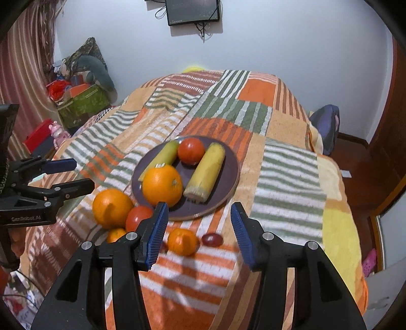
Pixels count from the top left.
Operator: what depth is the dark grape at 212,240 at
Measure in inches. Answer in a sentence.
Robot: The camera sees the dark grape at 212,240 at a depth of 7.1 in.
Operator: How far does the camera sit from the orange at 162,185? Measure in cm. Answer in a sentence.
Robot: The camera is separated from the orange at 162,185 by 20.7 cm.
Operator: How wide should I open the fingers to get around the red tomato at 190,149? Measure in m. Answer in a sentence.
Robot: Measured across, the red tomato at 190,149 comes to 0.047 m.
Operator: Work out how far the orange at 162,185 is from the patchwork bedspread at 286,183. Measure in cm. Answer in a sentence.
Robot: The vector from the orange at 162,185 to the patchwork bedspread at 286,183 has a length of 20.0 cm.
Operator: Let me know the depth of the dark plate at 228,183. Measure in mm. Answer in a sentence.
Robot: From the viewpoint of this photo, the dark plate at 228,183 is 238 mm away.
